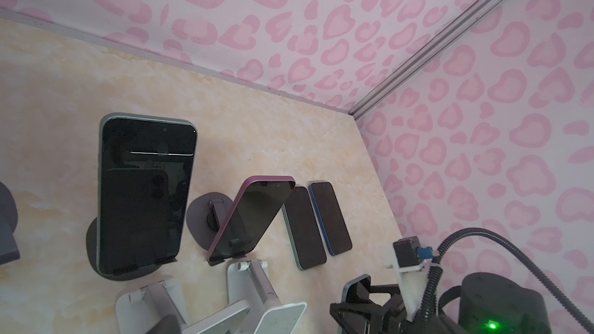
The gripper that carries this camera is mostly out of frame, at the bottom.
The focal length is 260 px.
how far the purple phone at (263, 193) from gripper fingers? Approximately 20.9 centimeters.
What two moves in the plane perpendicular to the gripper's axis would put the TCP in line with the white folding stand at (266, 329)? Left by 4.1 centimeters and down by 18.8 centimeters.
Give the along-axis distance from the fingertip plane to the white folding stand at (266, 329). Approximately 13.6 centimeters.
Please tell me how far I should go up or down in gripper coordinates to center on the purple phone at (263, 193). Down by 5.4 centimeters.
